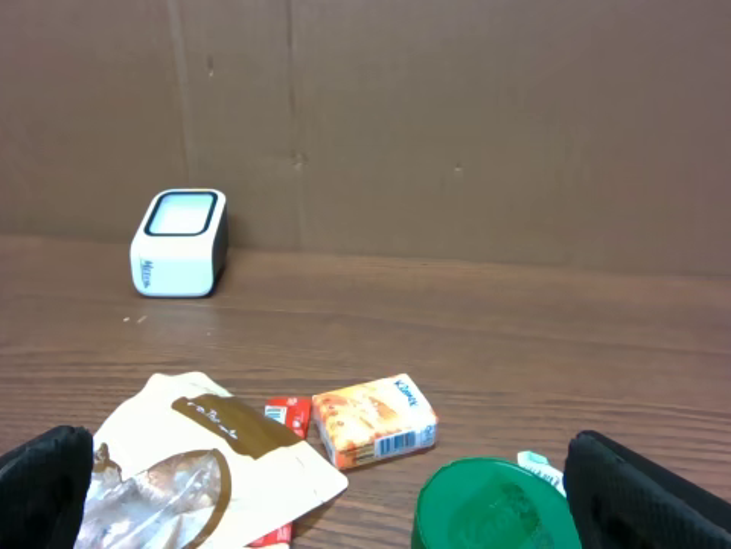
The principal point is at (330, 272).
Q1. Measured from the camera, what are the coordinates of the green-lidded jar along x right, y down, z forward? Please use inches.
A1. (2.5, 3.7, 7.8)

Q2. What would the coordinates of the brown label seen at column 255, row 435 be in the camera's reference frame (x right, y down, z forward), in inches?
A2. (-1.9, 4.1, 12.4)

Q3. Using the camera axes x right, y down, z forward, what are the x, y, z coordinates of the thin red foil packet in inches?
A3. (-1.2, 4.0, 14.4)

